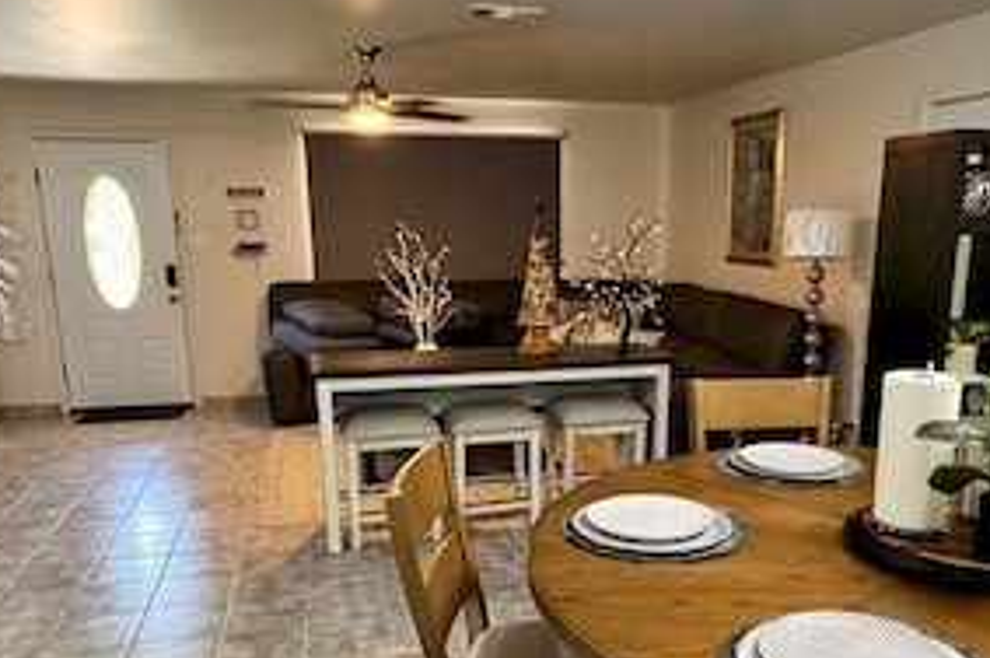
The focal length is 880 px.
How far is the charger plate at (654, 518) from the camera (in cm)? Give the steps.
Opposite edges: (570, 518), (720, 518)
Physical size: about 28.7 cm
Apparent size = 720 - 570 = 150 px
Distance = focal length * physical size / apparent size = 880 * 28.7 / 150 = 168.4 cm
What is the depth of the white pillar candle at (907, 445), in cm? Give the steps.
Opposite edges: (924, 369), (908, 535)
Physical size: about 29.7 cm
Apparent size = sqrt((924 - 908)^2 + (535 - 369)^2) = 167 px
Distance = focal length * physical size / apparent size = 880 * 29.7 / 167 = 156.5 cm
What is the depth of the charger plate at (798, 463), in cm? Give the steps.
Opposite edges: (723, 463), (858, 463)
Physical size: about 31.8 cm
Apparent size = 858 - 723 = 135 px
Distance = focal length * physical size / apparent size = 880 * 31.8 / 135 = 207.3 cm
